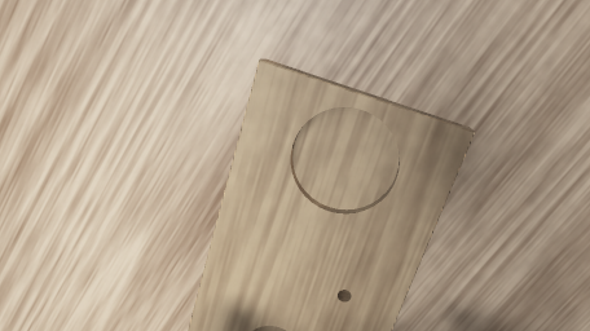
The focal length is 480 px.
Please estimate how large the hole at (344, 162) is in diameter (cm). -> 4.0
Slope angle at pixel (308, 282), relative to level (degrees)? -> 0
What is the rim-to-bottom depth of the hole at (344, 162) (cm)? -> 0.5
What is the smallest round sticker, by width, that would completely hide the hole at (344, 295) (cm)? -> 0.6
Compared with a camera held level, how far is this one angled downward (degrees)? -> 74
